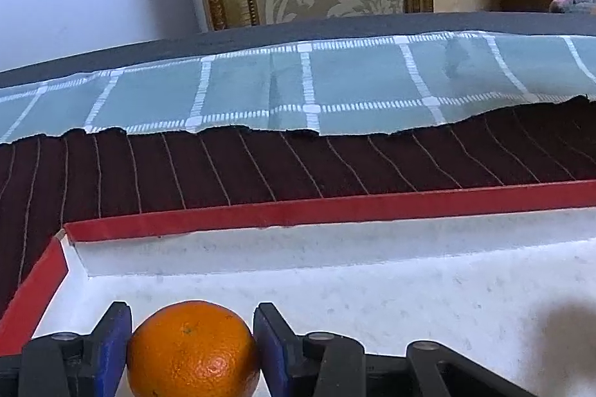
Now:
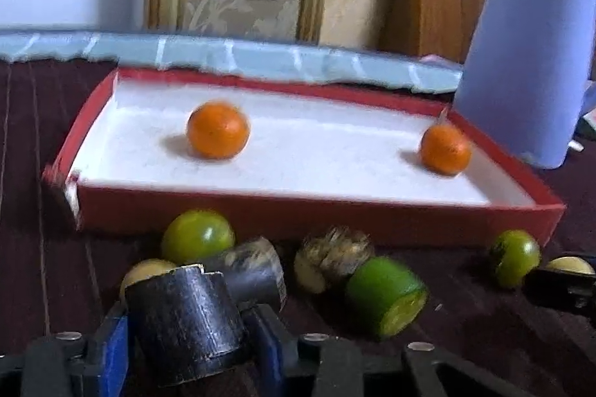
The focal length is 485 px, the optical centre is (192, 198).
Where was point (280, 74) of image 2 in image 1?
[385, 102]
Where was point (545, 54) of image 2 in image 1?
out of view
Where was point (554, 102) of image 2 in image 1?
out of view
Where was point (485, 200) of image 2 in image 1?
out of view
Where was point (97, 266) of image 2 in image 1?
out of view
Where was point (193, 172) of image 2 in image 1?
out of view
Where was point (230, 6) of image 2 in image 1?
out of view
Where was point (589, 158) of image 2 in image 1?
out of view
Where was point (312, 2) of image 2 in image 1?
out of view
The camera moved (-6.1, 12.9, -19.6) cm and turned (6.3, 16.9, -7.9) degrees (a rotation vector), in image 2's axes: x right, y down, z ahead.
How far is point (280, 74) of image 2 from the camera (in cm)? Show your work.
Same point in image 1: (385, 102)
Lens distortion: too large to triangulate
Estimated depth: about 56.8 cm
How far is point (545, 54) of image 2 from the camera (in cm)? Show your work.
Same point in image 1: out of view, so can't triangulate
Estimated depth: about 36.6 cm
